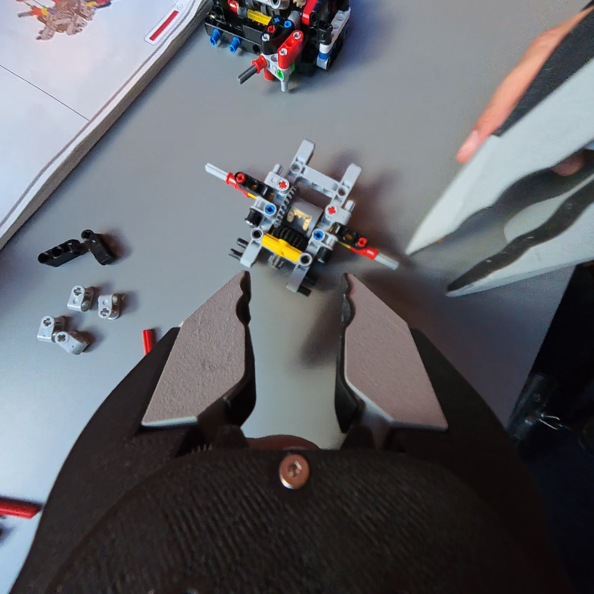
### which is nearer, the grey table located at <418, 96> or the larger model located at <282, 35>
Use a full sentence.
In this photo, of the grey table located at <418, 96> and the larger model located at <282, 35>, the one closer to the camera is the larger model.

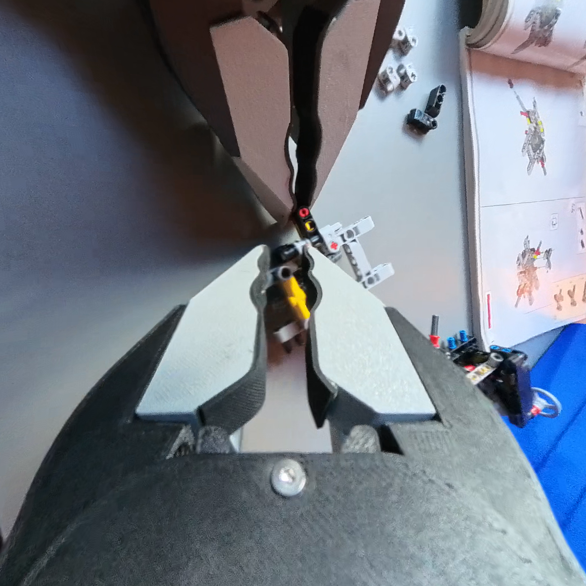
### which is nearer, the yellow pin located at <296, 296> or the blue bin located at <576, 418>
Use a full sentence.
In this photo, of the yellow pin located at <296, 296> and the blue bin located at <576, 418>, the one closer to the camera is the yellow pin.

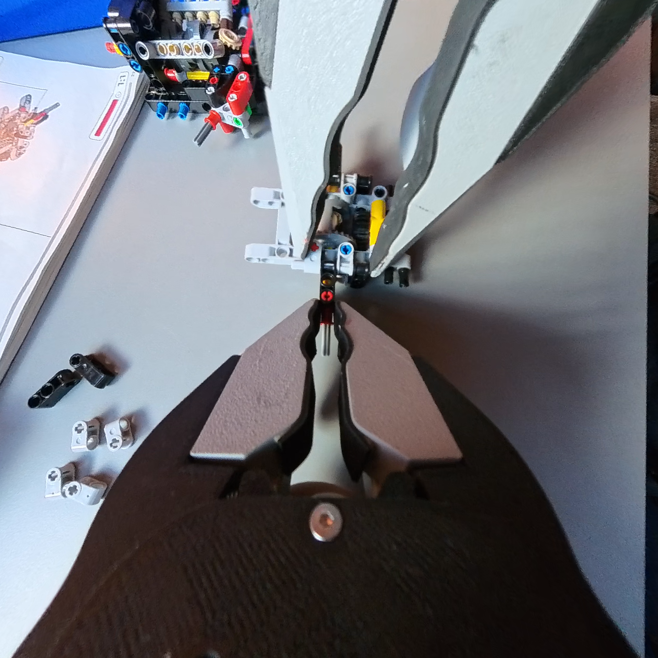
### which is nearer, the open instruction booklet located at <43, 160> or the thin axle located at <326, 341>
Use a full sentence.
In this photo, of the open instruction booklet located at <43, 160> and the thin axle located at <326, 341>, the one closer to the camera is the thin axle.

